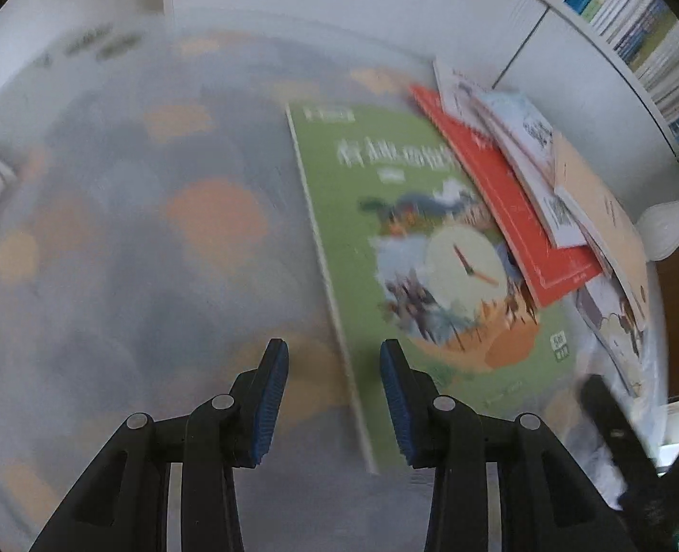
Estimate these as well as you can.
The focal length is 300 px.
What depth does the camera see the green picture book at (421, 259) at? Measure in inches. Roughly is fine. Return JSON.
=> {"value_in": 6}
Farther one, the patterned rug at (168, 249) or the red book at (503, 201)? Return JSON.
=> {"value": "red book"}
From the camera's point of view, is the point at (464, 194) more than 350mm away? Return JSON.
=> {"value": false}
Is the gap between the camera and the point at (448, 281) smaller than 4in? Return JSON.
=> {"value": false}
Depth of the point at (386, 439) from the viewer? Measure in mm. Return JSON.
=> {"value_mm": 124}
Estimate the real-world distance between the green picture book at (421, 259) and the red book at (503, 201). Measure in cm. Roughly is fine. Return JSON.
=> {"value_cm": 10}
